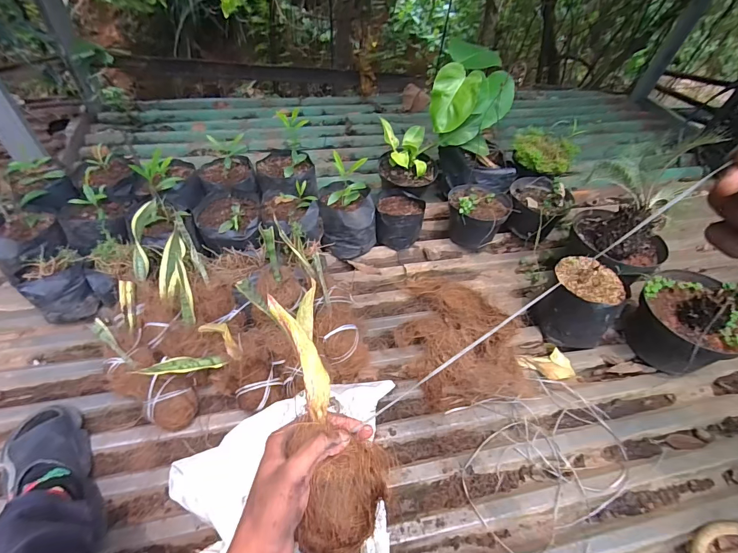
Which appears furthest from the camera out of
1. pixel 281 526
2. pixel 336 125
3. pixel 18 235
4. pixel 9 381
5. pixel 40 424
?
pixel 336 125

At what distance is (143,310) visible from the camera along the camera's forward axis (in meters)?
0.786

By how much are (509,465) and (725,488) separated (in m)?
0.403

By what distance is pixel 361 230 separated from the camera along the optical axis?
3.183ft

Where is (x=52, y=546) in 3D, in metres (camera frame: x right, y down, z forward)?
(-0.309, 0.263, 0.375)

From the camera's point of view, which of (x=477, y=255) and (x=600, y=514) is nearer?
(x=600, y=514)

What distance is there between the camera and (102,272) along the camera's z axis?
2.697 ft

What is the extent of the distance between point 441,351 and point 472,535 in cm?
31.7

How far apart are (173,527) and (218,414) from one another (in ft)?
0.625

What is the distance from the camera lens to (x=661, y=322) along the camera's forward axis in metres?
0.801

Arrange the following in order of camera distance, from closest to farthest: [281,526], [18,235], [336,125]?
[281,526] < [18,235] < [336,125]

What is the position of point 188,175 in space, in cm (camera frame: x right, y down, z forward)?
(-47.3, -26.7, 101.0)

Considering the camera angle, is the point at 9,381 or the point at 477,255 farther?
the point at 477,255

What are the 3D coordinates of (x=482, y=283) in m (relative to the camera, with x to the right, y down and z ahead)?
(0.304, 0.017, 1.025)

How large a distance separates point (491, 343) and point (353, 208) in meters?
0.481

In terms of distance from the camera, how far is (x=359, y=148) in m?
1.359

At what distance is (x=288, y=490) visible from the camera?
29.6 cm

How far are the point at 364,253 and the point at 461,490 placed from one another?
1.984ft

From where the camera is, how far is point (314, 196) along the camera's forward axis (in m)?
0.964

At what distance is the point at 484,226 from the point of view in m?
0.987

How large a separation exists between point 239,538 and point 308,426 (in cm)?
9.4

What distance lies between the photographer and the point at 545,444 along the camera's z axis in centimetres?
74.2

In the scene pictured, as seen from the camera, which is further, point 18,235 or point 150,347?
point 18,235
